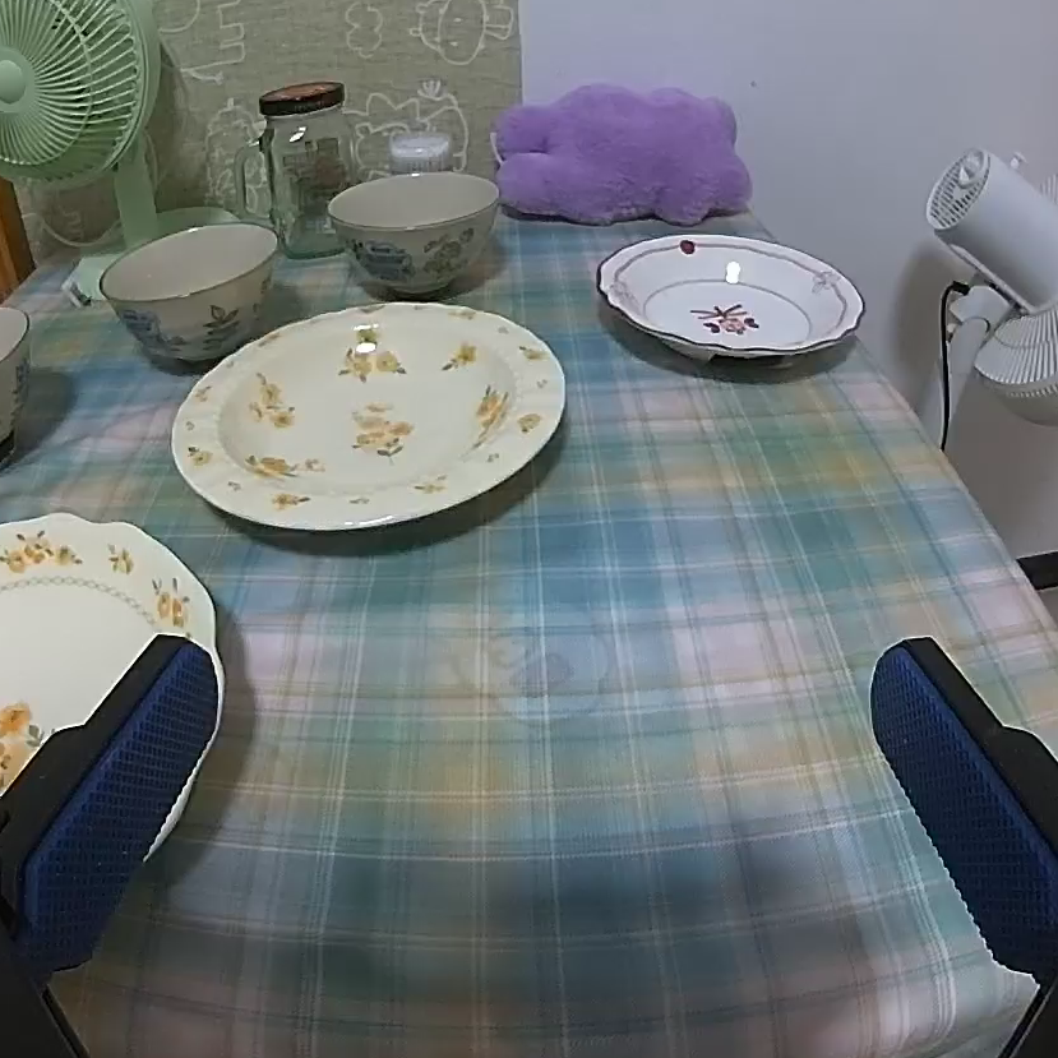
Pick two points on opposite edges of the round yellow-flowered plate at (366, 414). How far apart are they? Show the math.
Real size: about 20.1 cm
Edge pixels: (171, 441), (565, 395)
Size in pixels = sqrt((565 - 171)^2 + (441 - 395)^2) = 397 px
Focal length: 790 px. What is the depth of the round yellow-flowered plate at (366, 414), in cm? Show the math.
Depth = focal length * real size / size in pixels = 790 * 20.1 / 397 = 40.0 cm
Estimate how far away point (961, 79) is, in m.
0.698
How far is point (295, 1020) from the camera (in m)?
0.174
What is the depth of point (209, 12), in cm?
62.0
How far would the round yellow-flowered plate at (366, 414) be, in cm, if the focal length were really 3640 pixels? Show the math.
Depth = focal length * real size / size in pixels = 3640 * 20.1 / 397 = 184.3 cm
